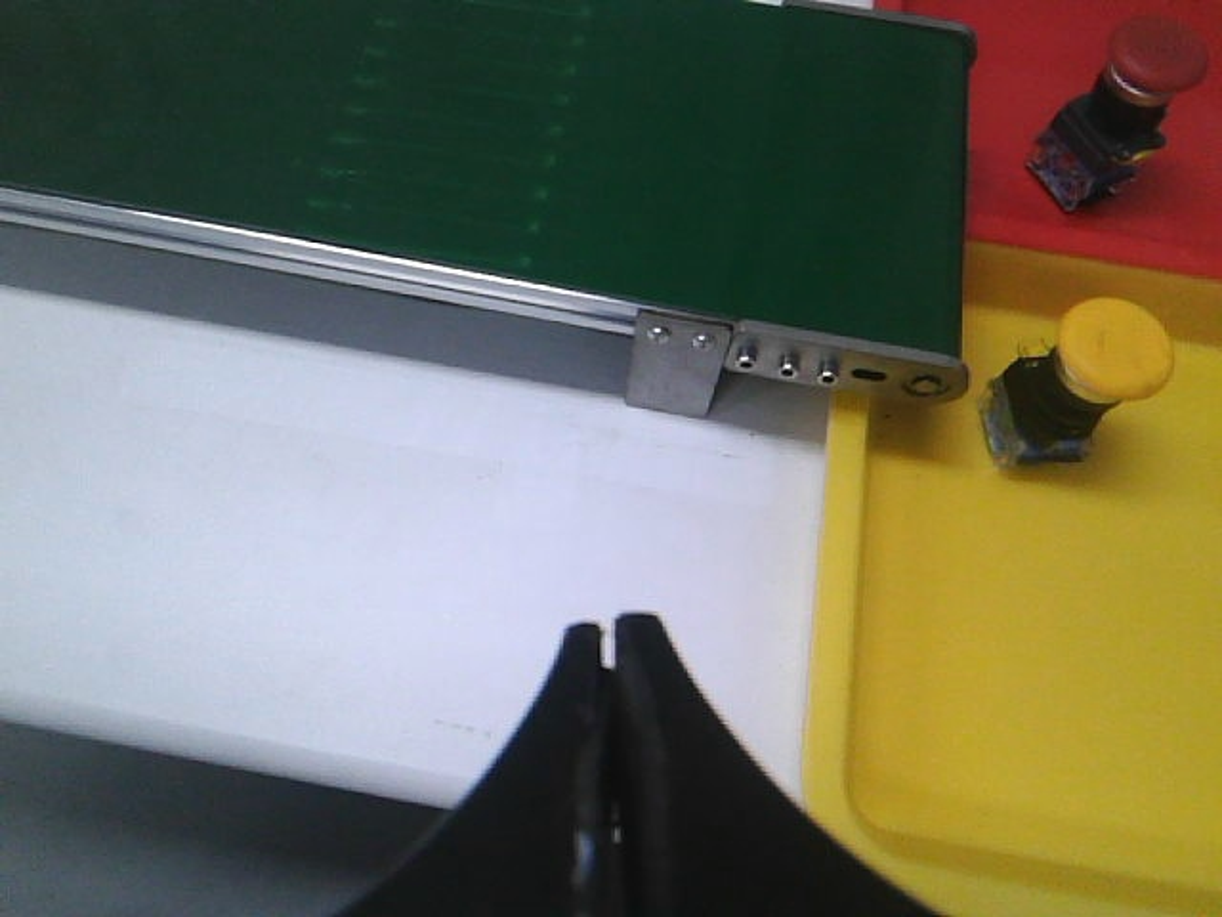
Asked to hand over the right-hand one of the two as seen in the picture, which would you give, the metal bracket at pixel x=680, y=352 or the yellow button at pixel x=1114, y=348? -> the yellow button
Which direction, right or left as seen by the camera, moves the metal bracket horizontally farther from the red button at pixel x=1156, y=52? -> left
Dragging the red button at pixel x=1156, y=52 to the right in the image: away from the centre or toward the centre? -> away from the centre
